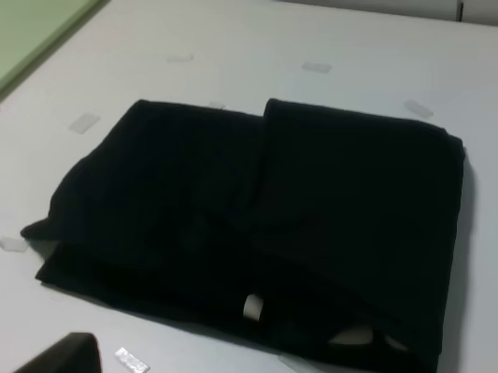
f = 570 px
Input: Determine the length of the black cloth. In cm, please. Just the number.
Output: 32.0
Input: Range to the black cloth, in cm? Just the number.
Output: 44.0
